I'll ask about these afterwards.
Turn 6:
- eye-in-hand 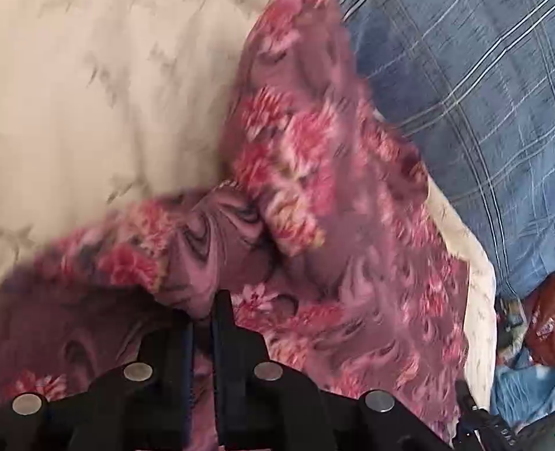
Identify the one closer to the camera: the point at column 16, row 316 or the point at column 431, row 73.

The closer one is the point at column 16, row 316.

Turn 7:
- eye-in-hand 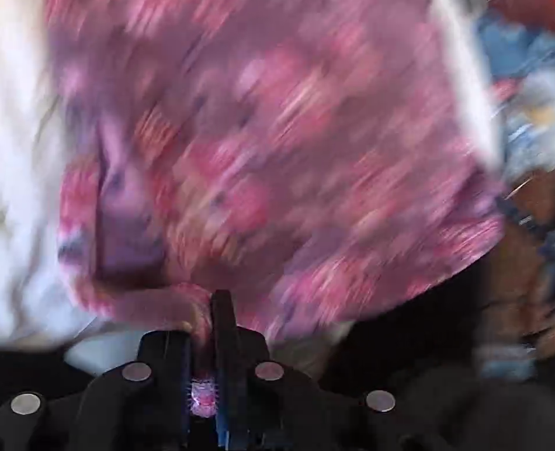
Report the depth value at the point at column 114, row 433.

Around 1.9 inches.

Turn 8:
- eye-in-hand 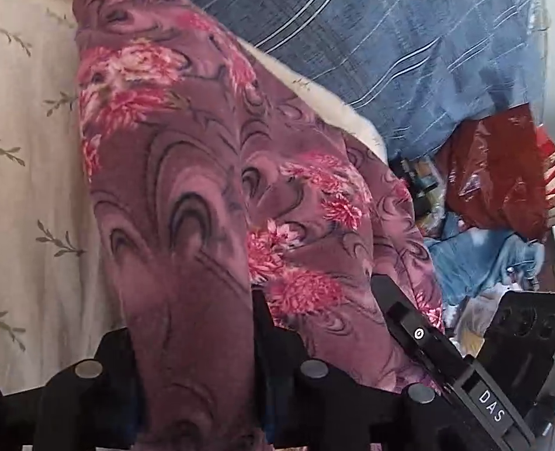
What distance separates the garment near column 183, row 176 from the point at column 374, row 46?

About 12.7 inches.

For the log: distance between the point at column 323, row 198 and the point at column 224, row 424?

The distance is about 3.9 inches.

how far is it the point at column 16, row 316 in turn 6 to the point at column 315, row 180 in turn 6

Roughly 4.6 inches.

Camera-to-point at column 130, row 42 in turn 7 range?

Depth: 3.6 inches.

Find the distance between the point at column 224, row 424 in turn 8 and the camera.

Roughly 3.3 inches.

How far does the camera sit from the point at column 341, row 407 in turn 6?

The depth is 2.9 inches.

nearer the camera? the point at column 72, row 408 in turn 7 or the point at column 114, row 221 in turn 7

The point at column 72, row 408 in turn 7, I think.

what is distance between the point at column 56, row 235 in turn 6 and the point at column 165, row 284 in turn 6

Roughly 2.1 inches.

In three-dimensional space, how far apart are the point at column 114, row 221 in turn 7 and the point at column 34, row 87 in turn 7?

Around 1.8 inches.

